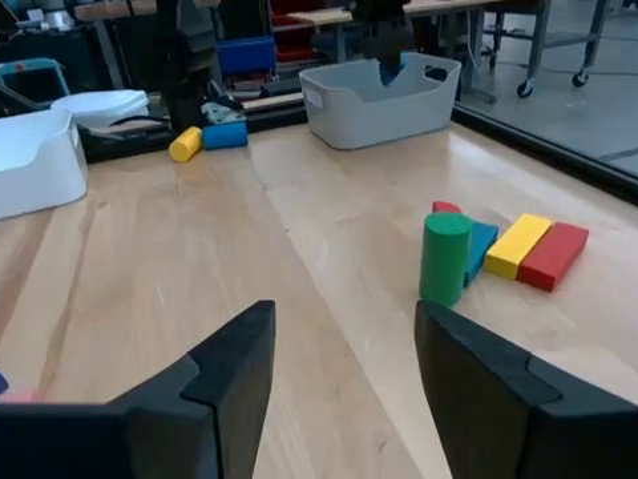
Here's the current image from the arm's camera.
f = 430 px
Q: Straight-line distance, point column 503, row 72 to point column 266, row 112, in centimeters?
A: approx 421.6 cm
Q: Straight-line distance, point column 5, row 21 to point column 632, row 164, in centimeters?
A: approx 362.4 cm
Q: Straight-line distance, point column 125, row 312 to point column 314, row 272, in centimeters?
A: approx 14.9 cm
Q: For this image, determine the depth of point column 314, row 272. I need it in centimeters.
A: 34.8 cm.
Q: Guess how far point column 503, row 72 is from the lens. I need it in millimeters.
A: Maybe 4203 mm.
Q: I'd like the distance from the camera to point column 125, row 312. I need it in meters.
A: Close to 0.324 m.
